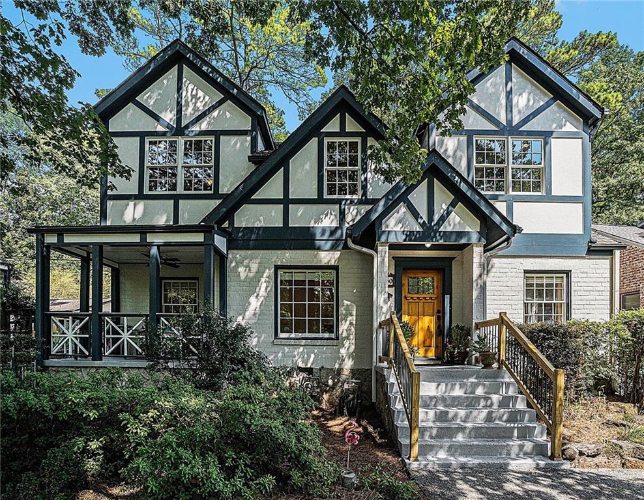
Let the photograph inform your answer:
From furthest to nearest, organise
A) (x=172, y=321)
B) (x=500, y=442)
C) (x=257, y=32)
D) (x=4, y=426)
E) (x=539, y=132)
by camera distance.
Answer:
(x=257, y=32) → (x=539, y=132) → (x=172, y=321) → (x=500, y=442) → (x=4, y=426)

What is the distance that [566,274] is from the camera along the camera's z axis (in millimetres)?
9891

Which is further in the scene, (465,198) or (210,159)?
(210,159)

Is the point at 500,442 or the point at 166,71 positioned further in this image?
the point at 166,71

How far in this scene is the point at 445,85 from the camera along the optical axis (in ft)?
24.6

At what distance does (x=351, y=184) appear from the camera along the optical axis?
393 inches

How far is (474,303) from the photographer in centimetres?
880

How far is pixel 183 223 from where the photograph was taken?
418 inches

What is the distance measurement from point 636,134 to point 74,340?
23154 millimetres

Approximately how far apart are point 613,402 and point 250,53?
1822cm

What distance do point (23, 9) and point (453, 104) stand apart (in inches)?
275

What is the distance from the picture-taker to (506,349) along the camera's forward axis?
809cm

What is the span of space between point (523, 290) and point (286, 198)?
5662 millimetres

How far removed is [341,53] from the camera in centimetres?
759

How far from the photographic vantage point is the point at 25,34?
267 inches

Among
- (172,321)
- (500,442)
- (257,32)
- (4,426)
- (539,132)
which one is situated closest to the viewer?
(4,426)

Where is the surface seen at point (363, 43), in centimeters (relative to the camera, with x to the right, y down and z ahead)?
(67, -337, 718)

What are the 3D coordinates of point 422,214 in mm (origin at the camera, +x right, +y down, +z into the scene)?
(1957, -690, 8562)

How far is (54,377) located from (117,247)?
4126 millimetres

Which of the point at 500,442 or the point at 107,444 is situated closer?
the point at 107,444

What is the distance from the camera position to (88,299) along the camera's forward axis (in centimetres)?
1110

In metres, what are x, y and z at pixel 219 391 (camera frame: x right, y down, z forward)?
(-1.55, 2.15, 6.67)

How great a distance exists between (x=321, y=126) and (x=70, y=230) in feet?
18.7
